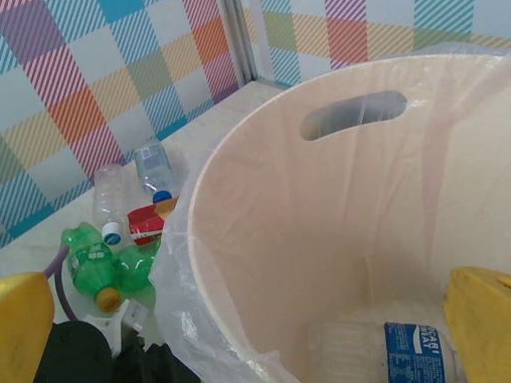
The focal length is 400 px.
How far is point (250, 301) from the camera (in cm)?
30.0
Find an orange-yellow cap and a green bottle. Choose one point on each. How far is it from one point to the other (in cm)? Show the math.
Orange-yellow cap: at (108, 300), depth ≈ 50.0 cm
Green bottle: at (90, 261), depth ≈ 53.4 cm
Gap in the image plane ≈ 5.3 cm
Depth gap = 53.4 − 50.0 = 3.4 cm
Distance = √(gap in the image plane² + depth gap²) = √(5.3² + 3.4²) = 6.3 cm
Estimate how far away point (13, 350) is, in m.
0.079
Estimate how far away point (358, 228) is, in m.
0.391
